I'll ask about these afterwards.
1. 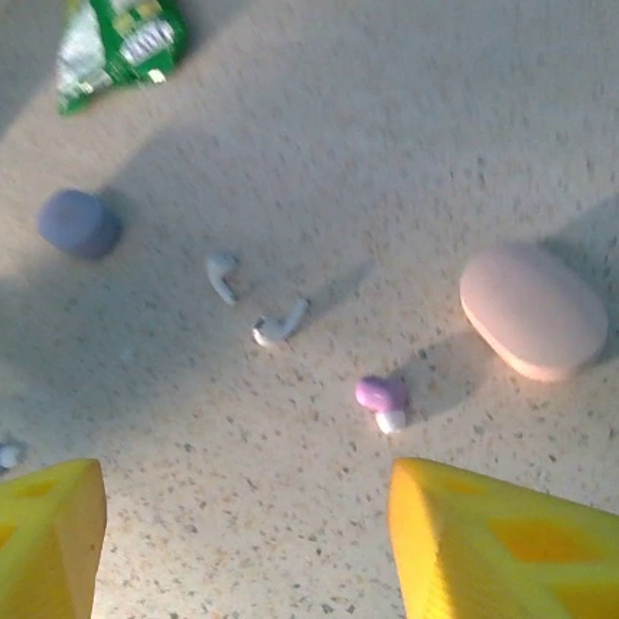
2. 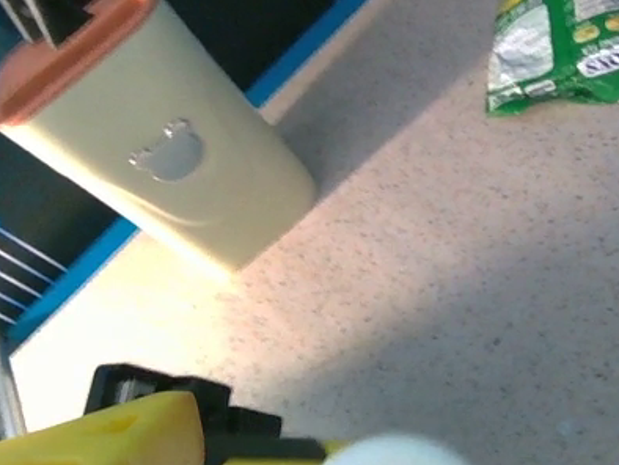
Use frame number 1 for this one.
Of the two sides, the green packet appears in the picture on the left.
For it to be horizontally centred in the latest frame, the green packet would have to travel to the left.
